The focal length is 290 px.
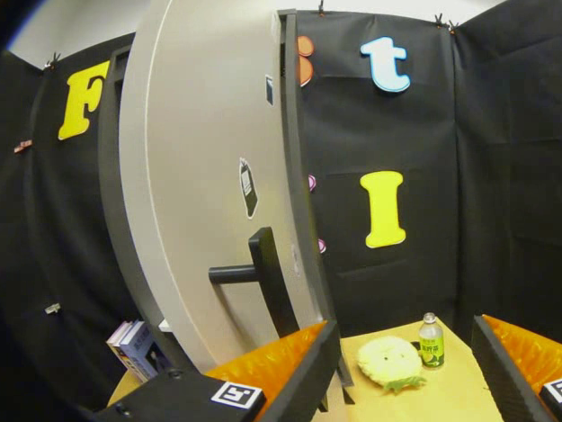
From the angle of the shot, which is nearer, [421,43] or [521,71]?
[521,71]

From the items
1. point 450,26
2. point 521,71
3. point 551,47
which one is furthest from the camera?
point 450,26

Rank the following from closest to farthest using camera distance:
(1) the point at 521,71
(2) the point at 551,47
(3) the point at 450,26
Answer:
(2) the point at 551,47 < (1) the point at 521,71 < (3) the point at 450,26

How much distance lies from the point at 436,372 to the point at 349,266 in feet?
1.661

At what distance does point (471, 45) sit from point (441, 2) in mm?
377

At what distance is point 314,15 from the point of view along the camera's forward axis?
879 millimetres

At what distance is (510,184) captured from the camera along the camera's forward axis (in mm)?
726

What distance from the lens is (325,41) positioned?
0.892 meters

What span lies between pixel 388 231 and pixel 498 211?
40.4cm

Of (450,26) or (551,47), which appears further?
(450,26)

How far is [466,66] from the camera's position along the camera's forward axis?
33.46 inches

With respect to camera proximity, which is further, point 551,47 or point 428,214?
point 428,214

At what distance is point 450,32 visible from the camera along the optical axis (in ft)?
2.913

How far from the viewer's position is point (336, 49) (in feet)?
2.942

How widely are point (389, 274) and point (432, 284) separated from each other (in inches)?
7.87

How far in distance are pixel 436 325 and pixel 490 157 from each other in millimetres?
680

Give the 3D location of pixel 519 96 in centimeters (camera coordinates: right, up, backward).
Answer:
(70.4, 42.7, -62.9)

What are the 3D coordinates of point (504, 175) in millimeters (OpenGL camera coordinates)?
(713, 132, -746)

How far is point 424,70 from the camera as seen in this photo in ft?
2.992

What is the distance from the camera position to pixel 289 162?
420 millimetres

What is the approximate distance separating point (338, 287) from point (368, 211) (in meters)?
0.327

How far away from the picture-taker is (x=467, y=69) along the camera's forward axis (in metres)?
0.847

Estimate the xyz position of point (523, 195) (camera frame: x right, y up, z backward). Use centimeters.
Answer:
(73.0, 5.0, -67.6)
